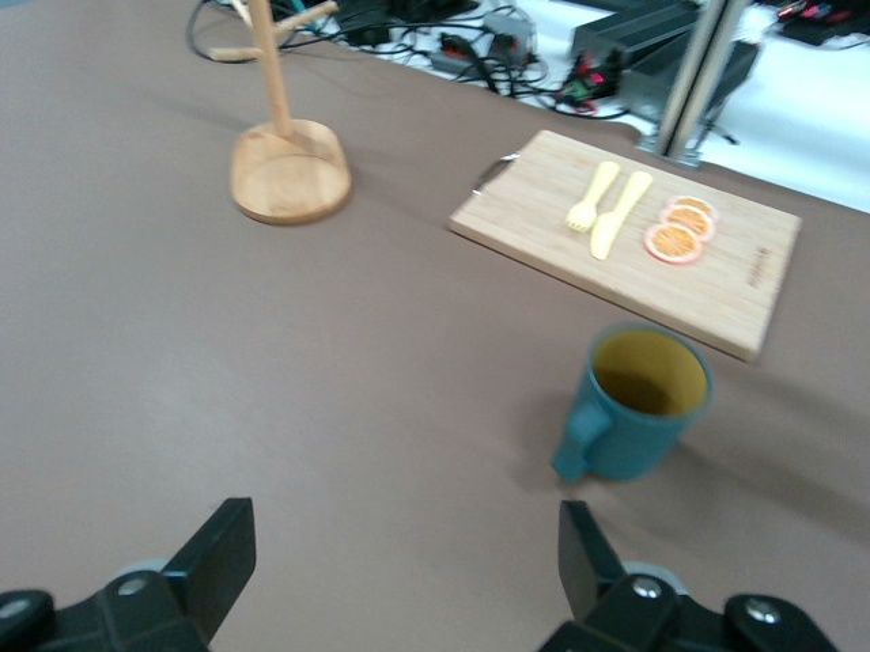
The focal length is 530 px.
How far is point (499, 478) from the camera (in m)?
0.405
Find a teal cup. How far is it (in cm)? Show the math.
Position in the image: (645, 383)
Edges: (614, 479), (665, 328)
Span in pixels = sqrt((665 - 614)^2 + (479 - 328)^2) = 159 px
Physical span ≈ 12.0 cm
Depth = focal length * physical span / span in pixels = 530 * 12.0 / 159 = 40.0 cm
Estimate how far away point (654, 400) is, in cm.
40.8
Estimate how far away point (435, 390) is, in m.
0.455
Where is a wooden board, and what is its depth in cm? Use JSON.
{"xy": [717, 299], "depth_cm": 51.3}
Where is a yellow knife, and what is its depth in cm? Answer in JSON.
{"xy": [608, 224], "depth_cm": 57.5}
